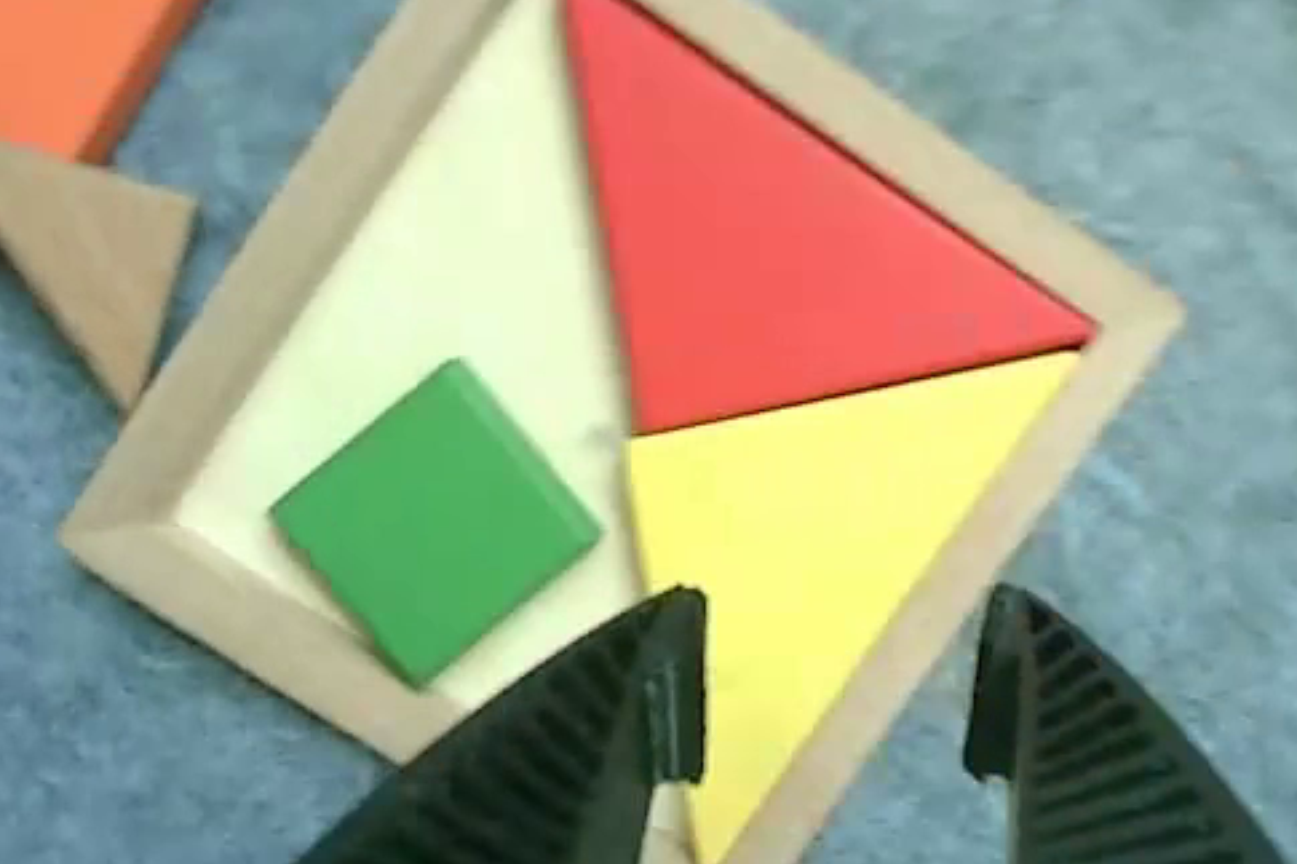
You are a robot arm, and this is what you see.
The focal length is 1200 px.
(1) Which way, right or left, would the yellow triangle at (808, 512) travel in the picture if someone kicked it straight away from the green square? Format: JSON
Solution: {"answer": "right"}
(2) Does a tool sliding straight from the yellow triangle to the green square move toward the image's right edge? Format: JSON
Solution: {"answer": "no"}
